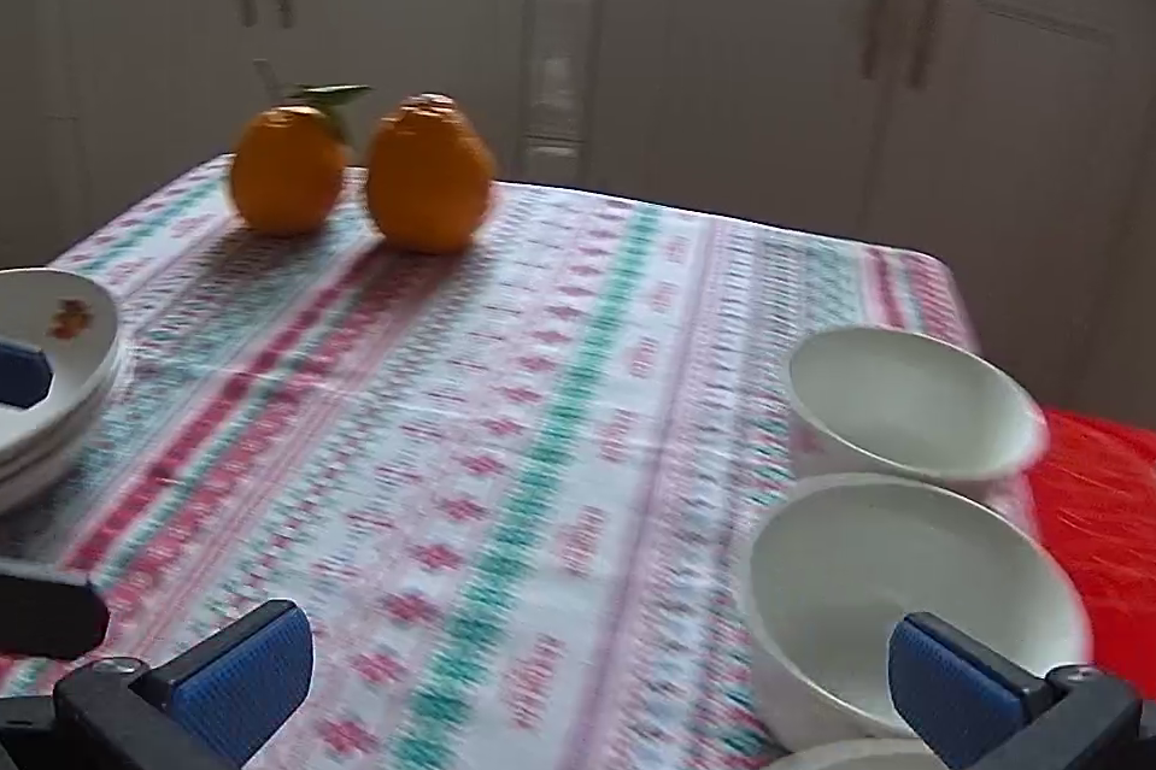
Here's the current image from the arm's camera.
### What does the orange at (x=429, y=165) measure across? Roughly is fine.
3 inches wide.

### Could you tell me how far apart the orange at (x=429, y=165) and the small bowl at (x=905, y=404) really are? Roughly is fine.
11 inches or so.

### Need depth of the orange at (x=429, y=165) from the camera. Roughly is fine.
19 inches.

